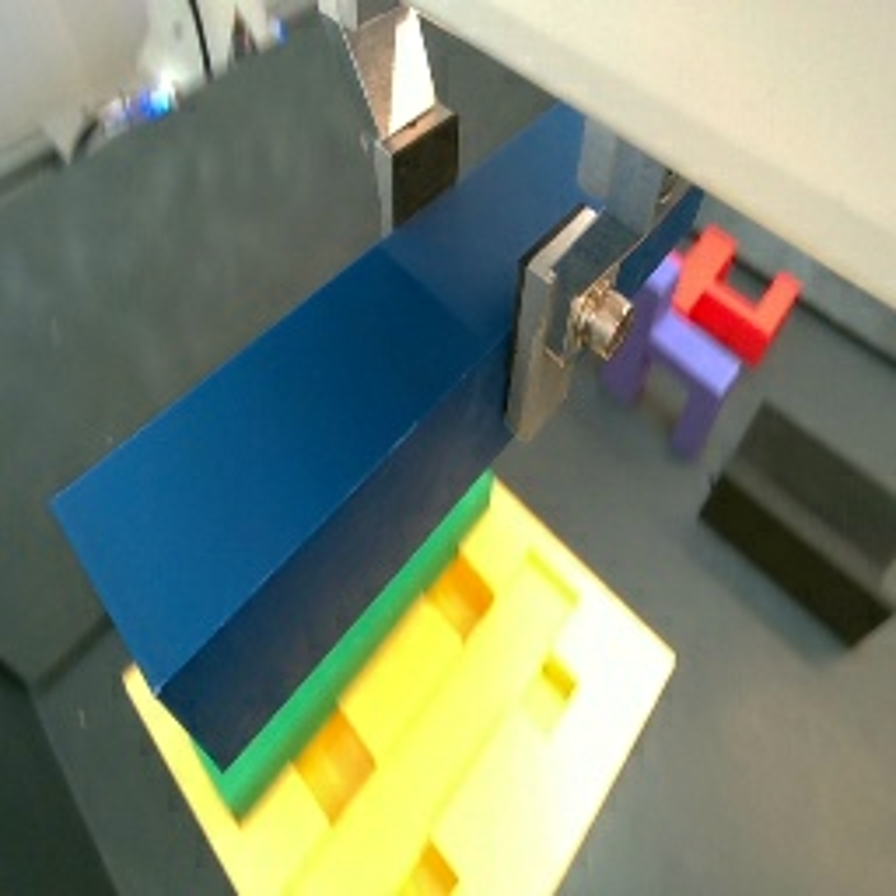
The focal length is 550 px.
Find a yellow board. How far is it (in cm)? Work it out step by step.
Pixel: (484, 740)
Endpoints: (211, 846), (645, 626)
Apparent size = sqrt((645 - 211)**2 + (846 - 626)**2) = 487 px
Physical size ~ 25.8 cm
Distance from the camera = focal length * physical size / apparent size = 550 * 25.8 / 487 = 29.1 cm
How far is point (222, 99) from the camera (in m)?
0.409
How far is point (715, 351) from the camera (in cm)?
41.5
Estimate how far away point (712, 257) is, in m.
0.517
